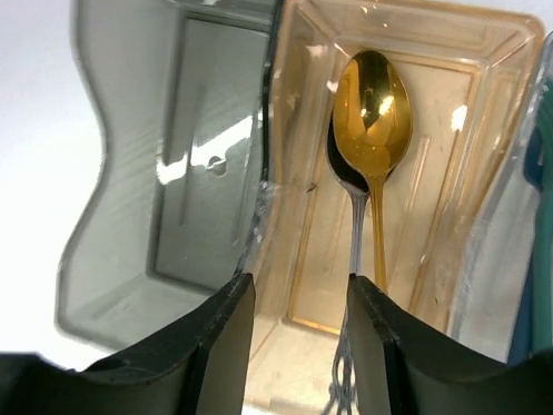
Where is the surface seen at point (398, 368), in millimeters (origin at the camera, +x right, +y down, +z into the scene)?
(20, 26, 68)

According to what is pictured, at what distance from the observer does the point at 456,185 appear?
0.197 meters

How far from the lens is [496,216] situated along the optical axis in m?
0.195

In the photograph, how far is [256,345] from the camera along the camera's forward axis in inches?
8.47

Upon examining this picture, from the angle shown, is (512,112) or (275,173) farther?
(275,173)

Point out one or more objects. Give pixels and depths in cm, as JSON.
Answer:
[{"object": "smoky grey container", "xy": [114, 180], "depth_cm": 20.9}, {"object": "orange-tan container", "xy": [447, 191], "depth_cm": 19.9}, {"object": "gold spoon", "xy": [373, 108], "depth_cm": 18.0}]

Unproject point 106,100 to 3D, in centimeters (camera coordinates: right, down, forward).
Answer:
(-7.3, -4.6, 19.2)

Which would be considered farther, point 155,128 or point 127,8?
point 155,128

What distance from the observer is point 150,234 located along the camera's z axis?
0.248m

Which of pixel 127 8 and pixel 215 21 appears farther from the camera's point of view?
pixel 215 21

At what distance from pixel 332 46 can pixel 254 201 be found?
0.084m

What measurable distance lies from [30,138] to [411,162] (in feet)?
0.706

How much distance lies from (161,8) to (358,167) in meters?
0.121

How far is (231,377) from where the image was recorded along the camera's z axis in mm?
102

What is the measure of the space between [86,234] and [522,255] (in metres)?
0.198

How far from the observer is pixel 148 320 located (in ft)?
0.707

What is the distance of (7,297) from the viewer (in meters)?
0.292

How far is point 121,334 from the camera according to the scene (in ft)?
0.657
